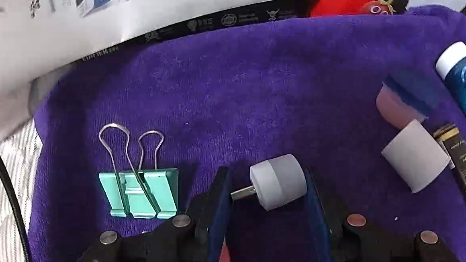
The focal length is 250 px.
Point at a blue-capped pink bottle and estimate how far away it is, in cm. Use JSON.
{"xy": [402, 97], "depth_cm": 12.5}
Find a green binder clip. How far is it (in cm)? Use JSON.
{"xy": [137, 191], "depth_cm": 10.7}
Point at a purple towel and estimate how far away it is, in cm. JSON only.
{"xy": [252, 81], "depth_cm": 15.6}
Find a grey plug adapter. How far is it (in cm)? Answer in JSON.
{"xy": [277, 187], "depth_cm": 10.5}
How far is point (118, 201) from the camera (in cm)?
10.7
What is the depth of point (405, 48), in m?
0.166
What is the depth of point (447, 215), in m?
0.111
